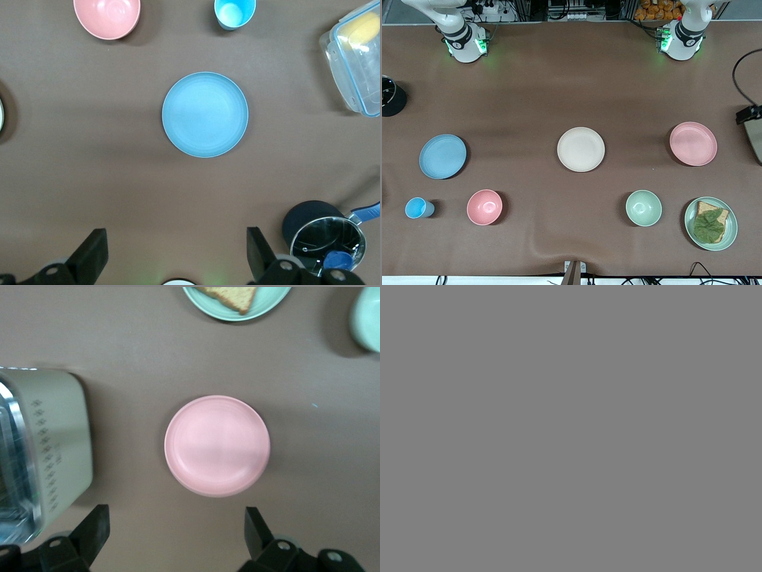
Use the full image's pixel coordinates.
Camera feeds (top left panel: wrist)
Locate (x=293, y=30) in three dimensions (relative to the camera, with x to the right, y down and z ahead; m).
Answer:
(0.226, -0.244, 0.512)

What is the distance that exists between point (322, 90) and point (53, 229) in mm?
801

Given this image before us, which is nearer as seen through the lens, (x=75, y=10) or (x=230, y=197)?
(x=75, y=10)

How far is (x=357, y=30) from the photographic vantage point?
43.9cm

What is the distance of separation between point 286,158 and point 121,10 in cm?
51.2

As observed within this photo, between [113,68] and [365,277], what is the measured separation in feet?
2.855

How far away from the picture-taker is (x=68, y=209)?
25.93 inches

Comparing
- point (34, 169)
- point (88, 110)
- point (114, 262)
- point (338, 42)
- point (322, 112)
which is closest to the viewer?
point (338, 42)

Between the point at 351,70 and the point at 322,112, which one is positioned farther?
the point at 322,112

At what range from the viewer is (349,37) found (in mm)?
443

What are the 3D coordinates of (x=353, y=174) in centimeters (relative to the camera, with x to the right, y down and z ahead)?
(40.6, 7.9, 57.8)

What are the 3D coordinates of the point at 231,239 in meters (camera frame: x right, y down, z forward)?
(0.115, 0.267, 0.646)

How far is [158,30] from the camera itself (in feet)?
1.744

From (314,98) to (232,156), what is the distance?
23.3cm

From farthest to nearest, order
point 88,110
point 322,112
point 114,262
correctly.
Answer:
point 114,262, point 88,110, point 322,112

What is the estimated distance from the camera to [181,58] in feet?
1.780

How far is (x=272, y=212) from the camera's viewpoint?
619mm

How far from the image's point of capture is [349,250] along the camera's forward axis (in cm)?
56.0

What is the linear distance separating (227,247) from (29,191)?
0.570 m

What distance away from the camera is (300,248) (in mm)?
569

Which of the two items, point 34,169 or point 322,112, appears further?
point 34,169

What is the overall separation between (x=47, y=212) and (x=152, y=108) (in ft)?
1.400

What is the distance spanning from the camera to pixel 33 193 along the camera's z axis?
2.142 feet
